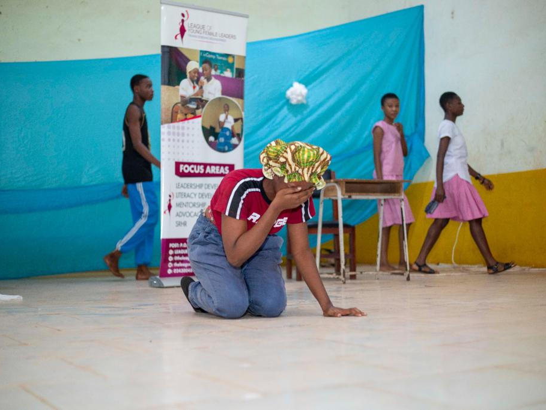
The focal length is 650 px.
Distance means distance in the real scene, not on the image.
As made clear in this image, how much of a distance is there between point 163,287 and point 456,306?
223 cm

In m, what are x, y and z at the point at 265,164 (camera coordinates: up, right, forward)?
(0.14, -0.03, 2.32)

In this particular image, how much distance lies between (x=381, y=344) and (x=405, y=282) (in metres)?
2.74

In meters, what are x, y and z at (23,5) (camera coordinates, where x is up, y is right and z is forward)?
(2.01, -2.51, 6.57)

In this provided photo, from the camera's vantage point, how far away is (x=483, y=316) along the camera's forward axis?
2.49 meters

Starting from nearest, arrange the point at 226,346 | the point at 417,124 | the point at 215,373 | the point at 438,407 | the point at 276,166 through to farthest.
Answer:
1. the point at 438,407
2. the point at 215,373
3. the point at 226,346
4. the point at 276,166
5. the point at 417,124

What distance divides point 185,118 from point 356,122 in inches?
89.5

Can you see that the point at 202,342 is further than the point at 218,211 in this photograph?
No

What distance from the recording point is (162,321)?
2.52 m

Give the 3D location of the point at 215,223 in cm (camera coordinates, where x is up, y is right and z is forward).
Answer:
(-8, -23, 268)

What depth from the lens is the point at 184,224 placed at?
15.0ft

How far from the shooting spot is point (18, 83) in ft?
18.2

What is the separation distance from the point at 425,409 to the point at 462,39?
5.92 metres

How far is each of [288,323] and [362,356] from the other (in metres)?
0.74

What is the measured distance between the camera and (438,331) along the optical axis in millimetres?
2096

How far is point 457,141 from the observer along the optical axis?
5.48 m

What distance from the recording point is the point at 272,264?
2818 millimetres

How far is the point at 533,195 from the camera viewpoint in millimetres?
5682

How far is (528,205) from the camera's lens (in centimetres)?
572

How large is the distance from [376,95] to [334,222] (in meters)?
1.79

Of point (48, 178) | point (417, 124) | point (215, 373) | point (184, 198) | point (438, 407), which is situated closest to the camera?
point (438, 407)

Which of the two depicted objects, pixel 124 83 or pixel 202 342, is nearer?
pixel 202 342
